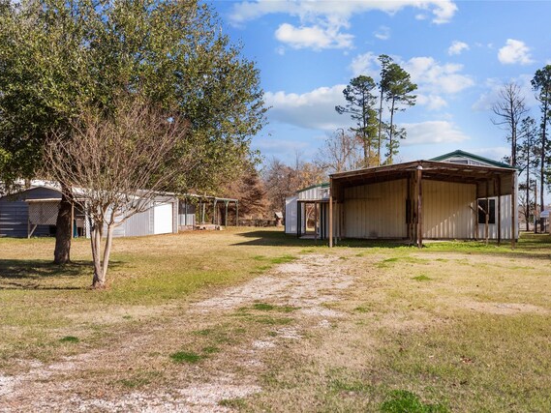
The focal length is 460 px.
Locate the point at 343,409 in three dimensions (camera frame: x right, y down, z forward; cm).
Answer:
(50, 151, 343)

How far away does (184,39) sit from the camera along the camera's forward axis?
1108 cm

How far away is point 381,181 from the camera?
25.9 meters

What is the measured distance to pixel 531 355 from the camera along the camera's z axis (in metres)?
4.78

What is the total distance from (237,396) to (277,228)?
3748 cm

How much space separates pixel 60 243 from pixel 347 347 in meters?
10.5

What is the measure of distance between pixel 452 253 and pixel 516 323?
1181cm

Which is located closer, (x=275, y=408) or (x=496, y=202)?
(x=275, y=408)

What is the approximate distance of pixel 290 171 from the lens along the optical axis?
56.0 meters

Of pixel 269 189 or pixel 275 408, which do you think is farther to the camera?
pixel 269 189

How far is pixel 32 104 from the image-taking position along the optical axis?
9.08 meters

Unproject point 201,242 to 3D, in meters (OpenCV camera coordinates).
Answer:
(-3.78, 1.84, 23.58)

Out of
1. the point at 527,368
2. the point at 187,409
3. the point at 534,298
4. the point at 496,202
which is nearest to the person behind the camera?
the point at 187,409

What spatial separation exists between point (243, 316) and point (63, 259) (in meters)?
8.41

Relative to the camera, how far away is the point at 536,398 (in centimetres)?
363

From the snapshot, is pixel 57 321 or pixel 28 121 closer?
pixel 57 321

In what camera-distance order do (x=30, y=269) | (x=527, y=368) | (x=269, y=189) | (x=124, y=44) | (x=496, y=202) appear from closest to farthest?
1. (x=527, y=368)
2. (x=124, y=44)
3. (x=30, y=269)
4. (x=496, y=202)
5. (x=269, y=189)

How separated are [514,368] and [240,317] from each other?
3.65m

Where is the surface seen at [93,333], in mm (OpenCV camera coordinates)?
(-2297, 1600, 5786)

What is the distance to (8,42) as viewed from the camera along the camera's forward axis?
928 cm

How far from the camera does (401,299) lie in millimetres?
8183

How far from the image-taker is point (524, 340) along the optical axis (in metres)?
5.34

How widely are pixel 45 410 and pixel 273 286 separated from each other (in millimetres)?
6835
